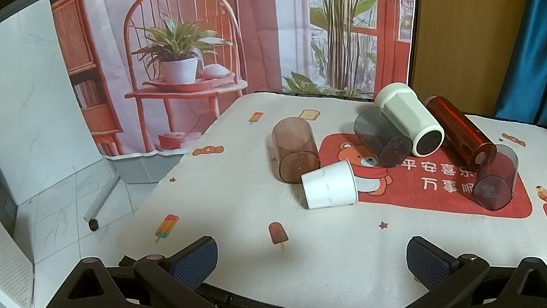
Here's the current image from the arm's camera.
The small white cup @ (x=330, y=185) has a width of 6.6 centimeters.
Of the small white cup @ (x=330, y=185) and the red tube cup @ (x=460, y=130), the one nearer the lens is the small white cup.
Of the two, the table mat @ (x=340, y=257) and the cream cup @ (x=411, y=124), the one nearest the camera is the table mat.
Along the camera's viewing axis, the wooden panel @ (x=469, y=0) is 55.0 centimeters out.
